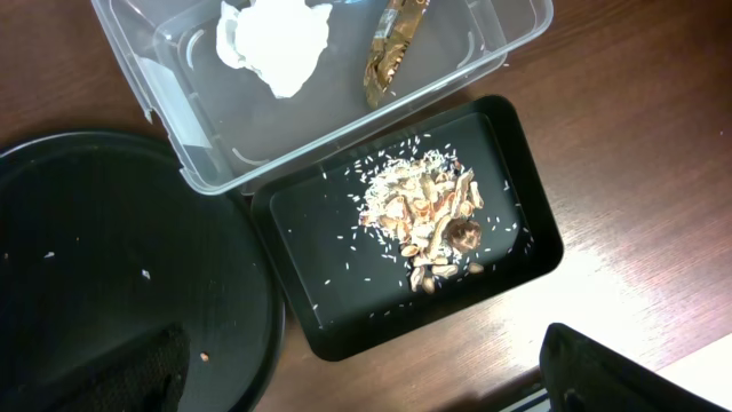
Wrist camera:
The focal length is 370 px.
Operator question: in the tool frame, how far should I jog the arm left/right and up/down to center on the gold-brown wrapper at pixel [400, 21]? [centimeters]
3.4 cm to the right, 8.5 cm up
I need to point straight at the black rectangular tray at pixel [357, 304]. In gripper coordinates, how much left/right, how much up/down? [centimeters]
0.7 cm to the left, 19.1 cm down
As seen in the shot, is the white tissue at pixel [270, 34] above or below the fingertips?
above
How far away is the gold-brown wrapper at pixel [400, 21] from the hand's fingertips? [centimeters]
33.6 cm
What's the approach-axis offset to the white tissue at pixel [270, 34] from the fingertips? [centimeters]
27.2 cm
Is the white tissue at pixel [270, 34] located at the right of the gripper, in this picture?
no
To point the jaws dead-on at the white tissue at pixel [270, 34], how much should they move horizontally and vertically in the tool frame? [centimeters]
8.0 cm to the left, 7.3 cm up
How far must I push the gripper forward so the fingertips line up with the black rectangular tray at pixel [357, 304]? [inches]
9.7 in
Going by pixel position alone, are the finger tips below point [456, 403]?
no
